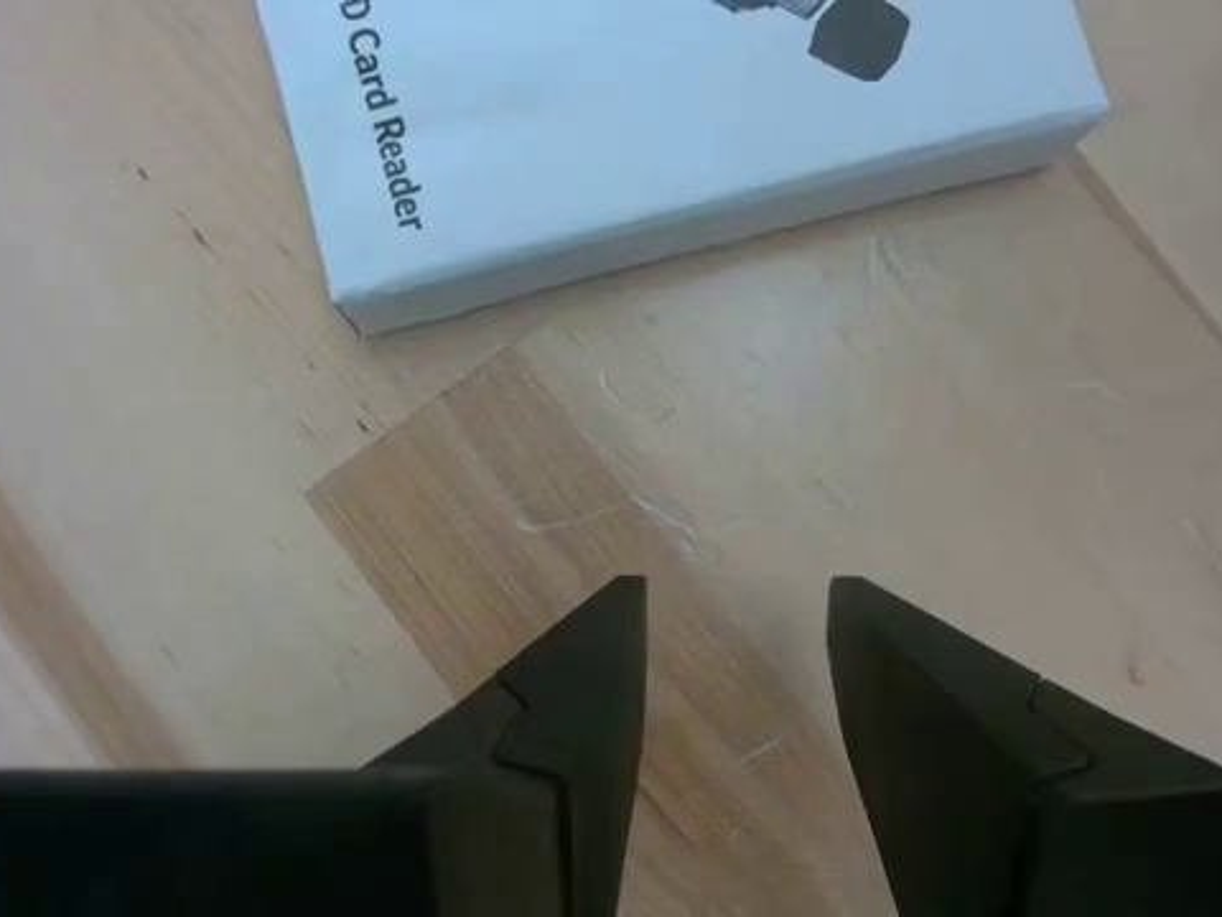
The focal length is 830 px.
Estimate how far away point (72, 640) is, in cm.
10.9
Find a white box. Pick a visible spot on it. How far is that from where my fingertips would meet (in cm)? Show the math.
Where the fingertips would meet: pixel (740, 603), depth ≈ 10.9 cm
White box: pixel (660, 128), depth ≈ 11.1 cm
Forward = object depth − fingertip depth = 11.1 − 10.9 = 0.2 cm
Right of the fingertips ≈ -1.1 cm
Down from the fingertips ≈ -6.3 cm
Distance = √(forward² + right² + down²) = √(0.2² + (-1.1)² + (-6.3)²) = 6.4 cm
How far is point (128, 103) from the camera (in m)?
0.12
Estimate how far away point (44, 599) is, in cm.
11.0
